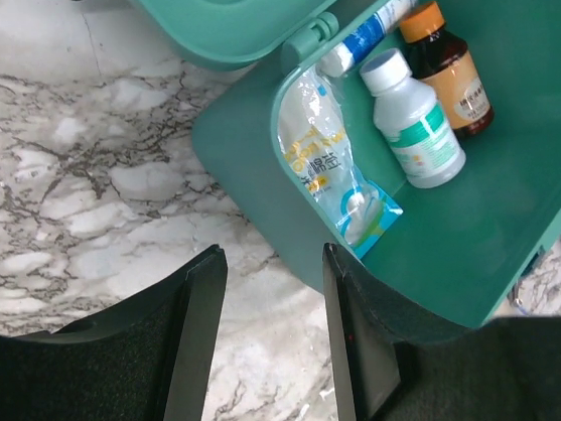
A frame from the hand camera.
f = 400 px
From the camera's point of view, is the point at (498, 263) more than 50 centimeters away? no
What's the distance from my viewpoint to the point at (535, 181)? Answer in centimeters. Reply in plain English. From where the picture was taken, the point at (535, 181) is about 24.5 centimeters away.
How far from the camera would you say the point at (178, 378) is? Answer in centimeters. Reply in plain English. Relative to the camera, the point at (178, 378) sits at a depth of 8.6 centimeters.
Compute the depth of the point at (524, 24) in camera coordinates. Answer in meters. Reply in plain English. The point at (524, 24) sits 0.244 meters from the camera.
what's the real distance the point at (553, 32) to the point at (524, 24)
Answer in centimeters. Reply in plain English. The distance from the point at (553, 32) to the point at (524, 24) is 1.8 centimeters.
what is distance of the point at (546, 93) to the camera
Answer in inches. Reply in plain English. Along the camera's viewing axis, the point at (546, 93) is 10.4 inches out.
